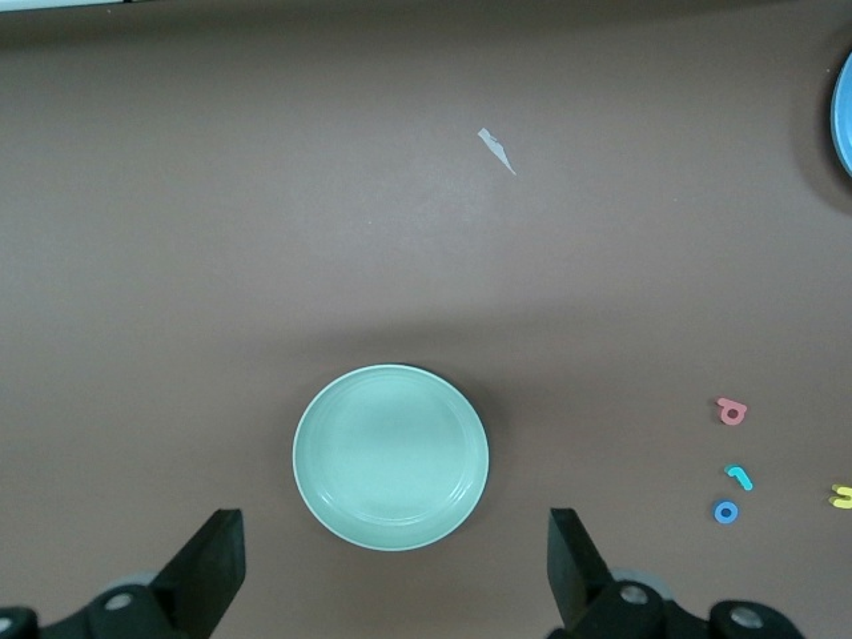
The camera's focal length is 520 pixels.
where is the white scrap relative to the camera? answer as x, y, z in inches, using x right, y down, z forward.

(2.1, -7.4, 19.8)

